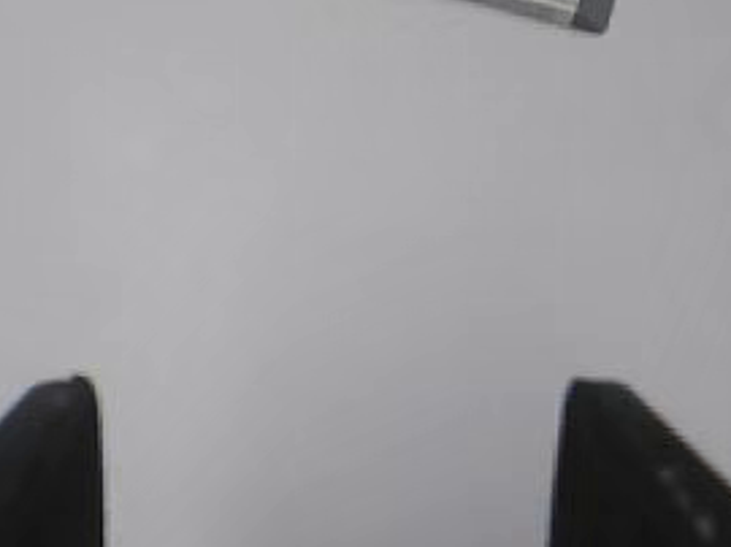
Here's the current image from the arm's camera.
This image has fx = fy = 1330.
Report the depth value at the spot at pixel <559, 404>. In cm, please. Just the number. 35.5
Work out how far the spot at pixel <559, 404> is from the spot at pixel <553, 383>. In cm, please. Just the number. 0.6
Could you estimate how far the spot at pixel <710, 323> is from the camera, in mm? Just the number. 363
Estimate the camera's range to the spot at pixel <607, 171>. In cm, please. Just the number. 37.3
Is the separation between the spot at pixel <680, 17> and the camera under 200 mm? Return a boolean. false
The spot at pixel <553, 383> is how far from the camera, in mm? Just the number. 356
